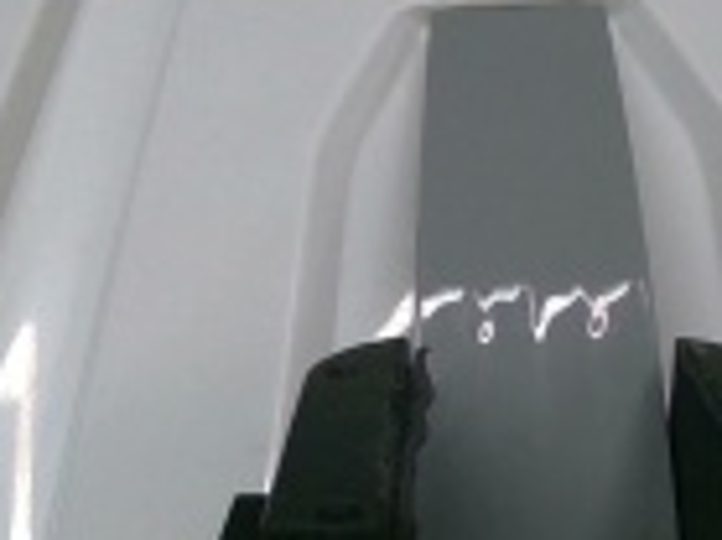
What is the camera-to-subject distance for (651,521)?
9.5 centimetres

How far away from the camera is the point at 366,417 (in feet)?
0.290

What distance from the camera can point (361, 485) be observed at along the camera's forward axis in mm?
78

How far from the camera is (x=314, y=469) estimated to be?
81mm
